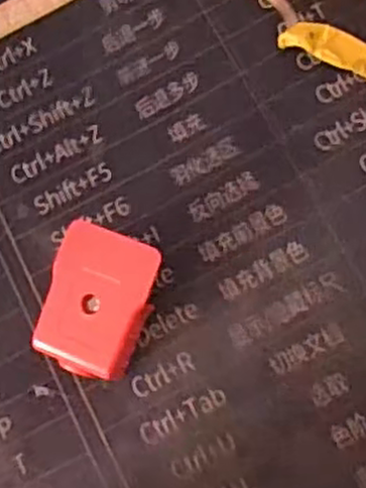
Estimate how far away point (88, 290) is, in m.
0.204
